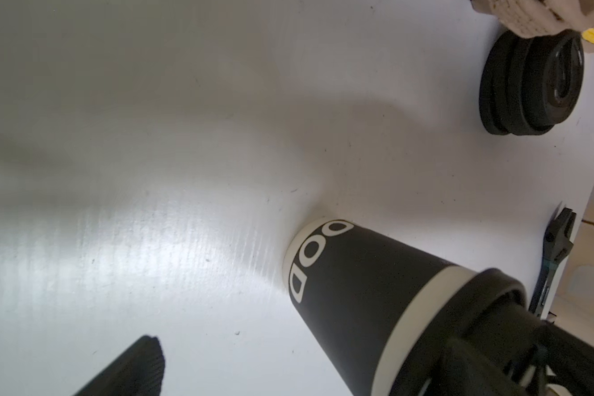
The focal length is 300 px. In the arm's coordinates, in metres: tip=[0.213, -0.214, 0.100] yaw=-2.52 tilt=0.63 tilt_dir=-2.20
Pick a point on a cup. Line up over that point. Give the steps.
Cup: at (357, 304)
Spot straight below the gripper: (212, 247)
Offset right in the picture ≈ 0.043 m
Offset up in the picture ≈ -0.011 m
Picture right, in the arm's axes = (cos(yaw), sin(yaw)) = (cos(-2.52), sin(-2.52)) = (-0.813, -0.582)
Picture up, in the arm's axes = (-sin(yaw), cos(yaw)) = (0.582, -0.813)
Move = offset right · picture right + offset up · picture up = 0.043 · (-0.813, -0.582) + (-0.011) · (0.582, -0.813) = (-0.041, -0.016) m
Goal = tip + move = (0.213, -0.214) + (-0.041, -0.016) = (0.172, -0.230) m
Distance to move = √((-0.041)² + (-0.016)²) = 0.044 m
Lined up to begin with (within 0.02 m)? 0.044 ≥ 0.02, so no
